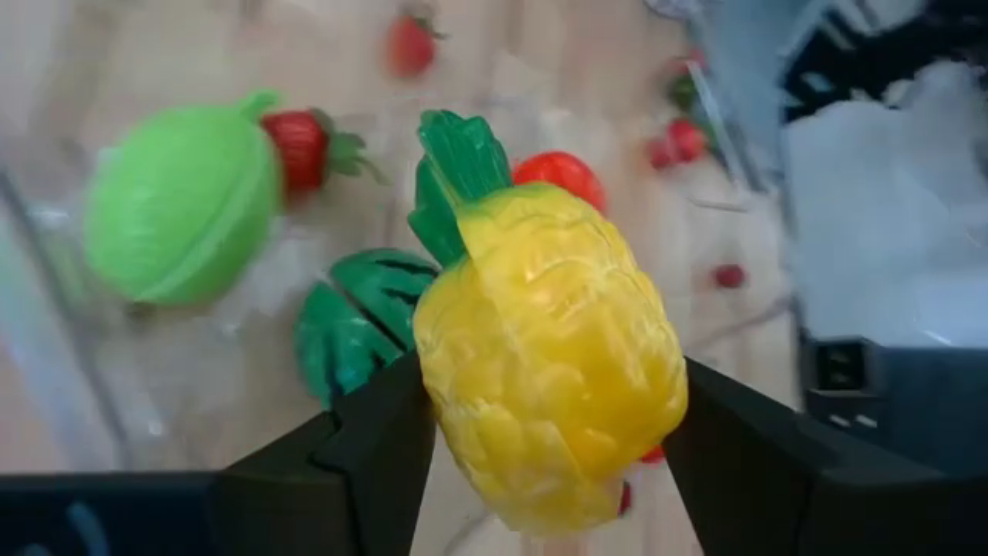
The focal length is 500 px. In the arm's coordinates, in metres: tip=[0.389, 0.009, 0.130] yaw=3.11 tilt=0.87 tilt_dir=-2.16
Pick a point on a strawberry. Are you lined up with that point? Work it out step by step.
Strawberry: at (320, 149)
Spot straight below the gripper: (544, 370)
Gap right in the picture ~ -0.039 m
Gap up in the picture ~ 0.096 m
Picture right, in the arm's axes = (cos(yaw), sin(yaw)) = (cos(3.11), sin(3.11)) = (-1.000, 0.032)
Picture up, in the arm's axes = (-sin(yaw), cos(yaw)) = (-0.032, -1.000)
Move = gap right * picture right + gap up * picture up = -0.039 * (-1.000, 0.032) + 0.096 * (-0.032, -1.000) = (0.036, -0.097) m
Target = tip + move = (0.389, 0.009) + (0.036, -0.097) = (0.425, -0.088) m
Distance to move = sqrt(0.036**2 + (-0.097)**2) = 0.103 m
Lined up (within 0.02 m)? 0.103 >= 0.02, so no
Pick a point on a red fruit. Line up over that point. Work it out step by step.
Red fruit: at (553, 167)
Spot straight below the gripper: (544, 370)
Gap right in the picture ~ 0.068 m
Gap up in the picture ~ 0.119 m
Picture right, in the arm's axes = (cos(yaw), sin(yaw)) = (cos(3.11), sin(3.11)) = (-1.000, 0.032)
Picture up, in the arm's axes = (-sin(yaw), cos(yaw)) = (-0.032, -1.000)
Move = gap right * picture right + gap up * picture up = 0.068 * (-1.000, 0.032) + 0.119 * (-0.032, -1.000) = (-0.072, -0.117) m
Target = tip + move = (0.389, 0.009) + (-0.072, -0.117) = (0.317, -0.108) m
Distance to move = sqrt((-0.072)**2 + (-0.117)**2) = 0.137 m
Lined up to begin with (within 0.02 m)? 0.137 >= 0.02, so no
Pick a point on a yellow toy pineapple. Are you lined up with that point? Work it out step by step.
Yellow toy pineapple: at (553, 365)
Spot straight below the gripper: (544, 370)
Gap right in the picture ~ -0.023 m
Gap up in the picture ~ -0.007 m
Picture right, in the arm's axes = (cos(yaw), sin(yaw)) = (cos(3.11), sin(3.11)) = (-1.000, 0.032)
Picture up, in the arm's axes = (-sin(yaw), cos(yaw)) = (-0.032, -1.000)
Move = gap right * picture right + gap up * picture up = -0.023 * (-1.000, 0.032) + (-0.007) * (-0.032, -1.000) = (0.023, 0.006) m
Target = tip + move = (0.389, 0.009) + (0.023, 0.006) = (0.412, 0.015) m
Distance to move = sqrt(0.023**2 + 0.006**2) = 0.024 m
Lined up (within 0.02 m)? 0.024 >= 0.02, so no
